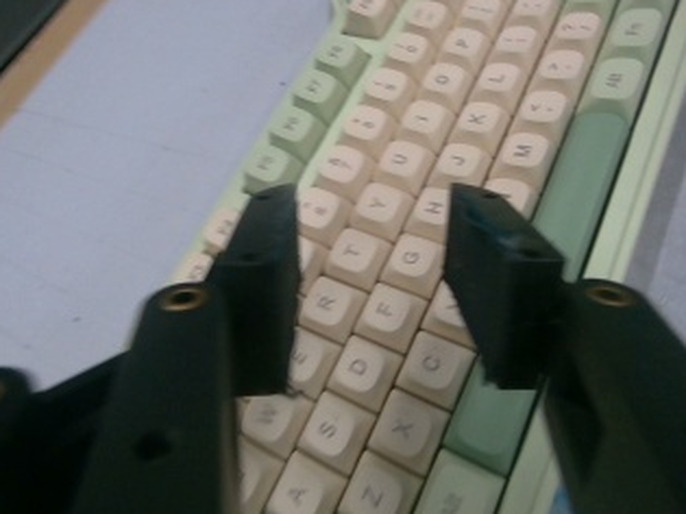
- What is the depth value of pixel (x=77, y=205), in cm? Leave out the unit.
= 26
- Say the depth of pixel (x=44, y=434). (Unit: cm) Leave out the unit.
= 6
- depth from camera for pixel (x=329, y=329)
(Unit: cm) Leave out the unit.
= 15
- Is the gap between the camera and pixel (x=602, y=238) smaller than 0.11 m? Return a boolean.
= False
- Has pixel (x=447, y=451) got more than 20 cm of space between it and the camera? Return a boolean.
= False
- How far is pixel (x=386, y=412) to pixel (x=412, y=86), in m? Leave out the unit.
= 0.12
